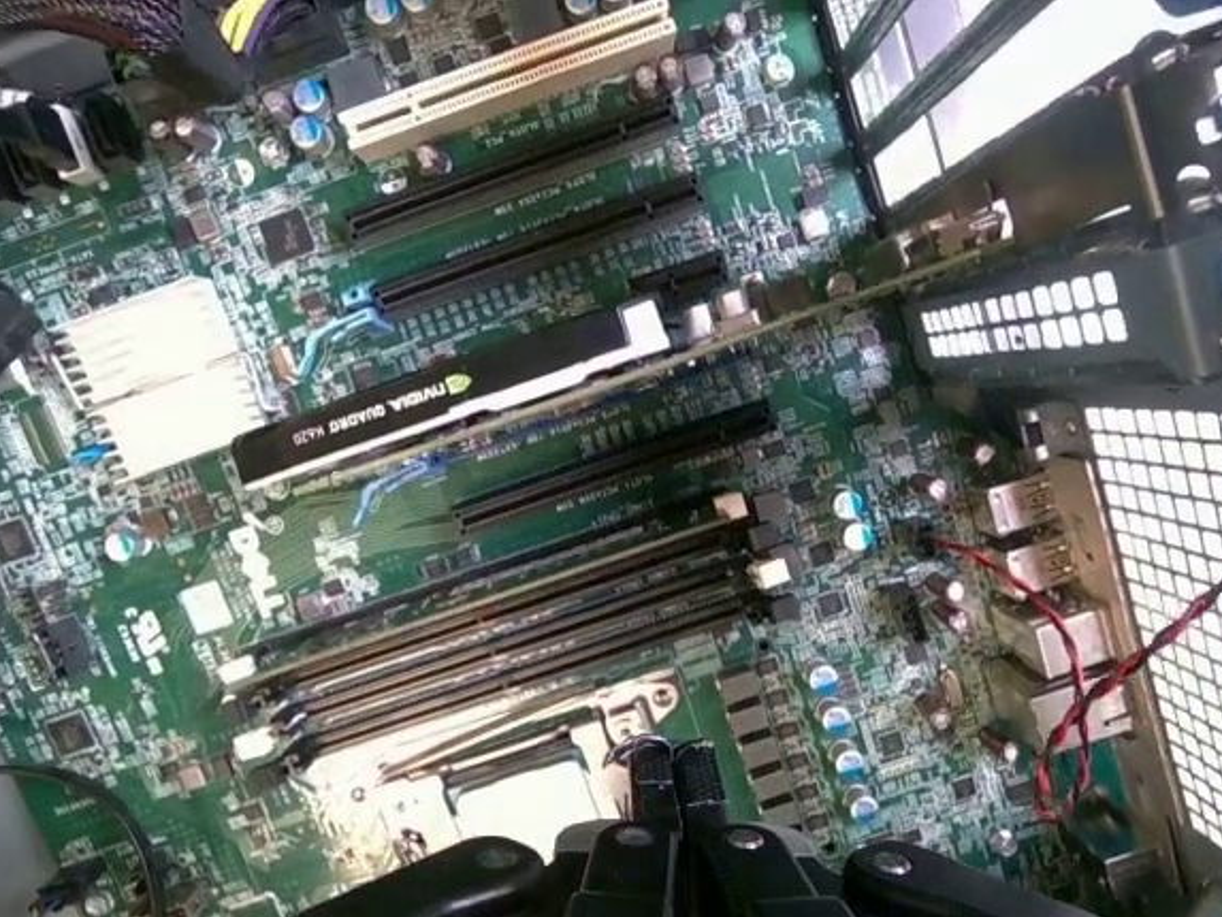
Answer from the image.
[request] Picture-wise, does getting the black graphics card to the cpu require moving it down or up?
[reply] Down.
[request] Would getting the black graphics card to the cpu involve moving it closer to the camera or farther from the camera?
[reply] Farther.
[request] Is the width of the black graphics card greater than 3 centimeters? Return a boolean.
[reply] False
